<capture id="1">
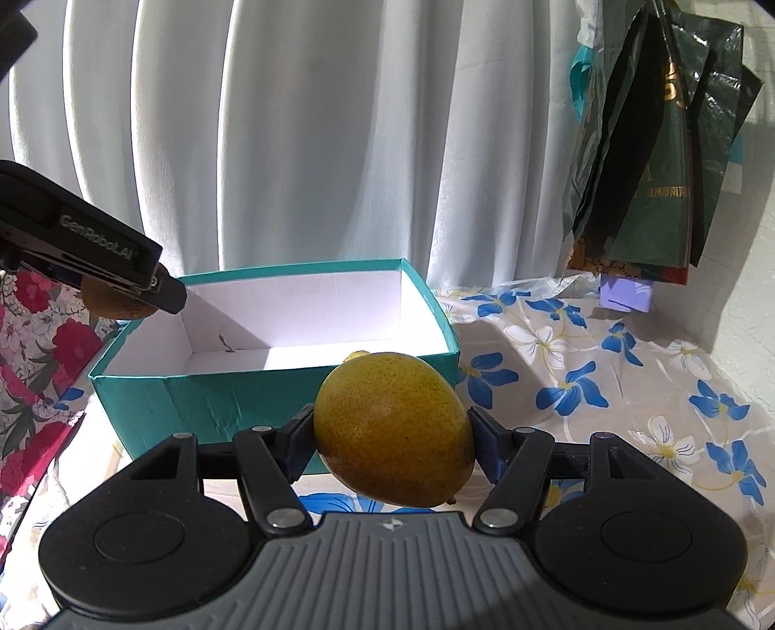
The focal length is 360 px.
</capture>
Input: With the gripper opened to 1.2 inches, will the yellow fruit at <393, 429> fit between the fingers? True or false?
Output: false
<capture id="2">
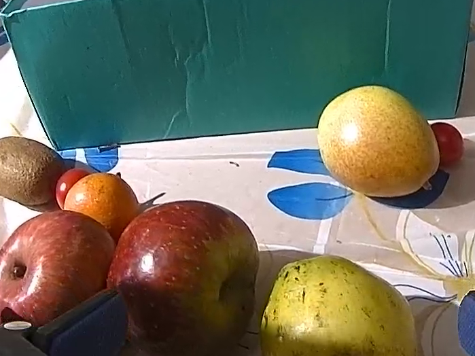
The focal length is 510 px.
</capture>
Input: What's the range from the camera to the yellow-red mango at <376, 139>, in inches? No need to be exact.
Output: 10 inches
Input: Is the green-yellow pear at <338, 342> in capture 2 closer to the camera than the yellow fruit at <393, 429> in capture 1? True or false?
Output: false
